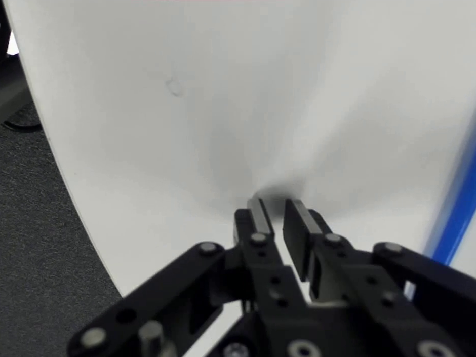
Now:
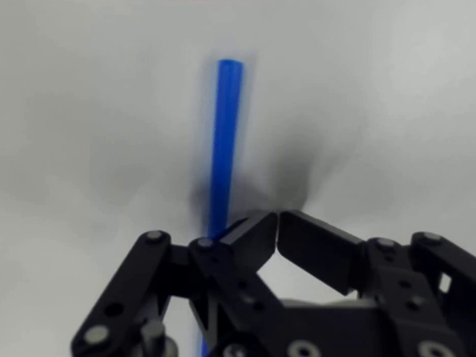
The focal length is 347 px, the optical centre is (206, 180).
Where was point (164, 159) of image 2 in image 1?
[451, 87]
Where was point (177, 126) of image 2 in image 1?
out of view
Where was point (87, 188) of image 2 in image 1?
[360, 117]
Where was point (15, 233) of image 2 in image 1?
[277, 161]
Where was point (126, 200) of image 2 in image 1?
[394, 132]
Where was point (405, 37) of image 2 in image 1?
out of view
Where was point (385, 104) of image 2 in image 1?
out of view
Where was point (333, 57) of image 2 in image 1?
out of view
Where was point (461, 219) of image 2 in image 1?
out of view
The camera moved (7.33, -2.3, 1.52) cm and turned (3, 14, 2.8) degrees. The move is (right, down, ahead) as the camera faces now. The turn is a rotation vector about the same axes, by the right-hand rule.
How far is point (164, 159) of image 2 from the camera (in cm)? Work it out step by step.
Same point in image 1: (451, 87)
Lens distortion: small
With the camera's turn undone = (451, 87) rotated by (-3, -14, -2.8) degrees = (335, 108)
Parallax in x = 335 - 164 = 171 px
Pixels from centre = 335 - 206 = 129 px
Depth = (focal length · move right - pixels from centre · move ahead) / parallax = (347 · 7.33 - 129 · 1.52) / 171 = (2543.51 - 196.08) / 171 = 2347.43 / 171 = 13.7 cm
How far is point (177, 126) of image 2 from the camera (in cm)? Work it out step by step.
Same point in image 1: out of view, so can't triangulate
Depth ≈ 13.0 cm
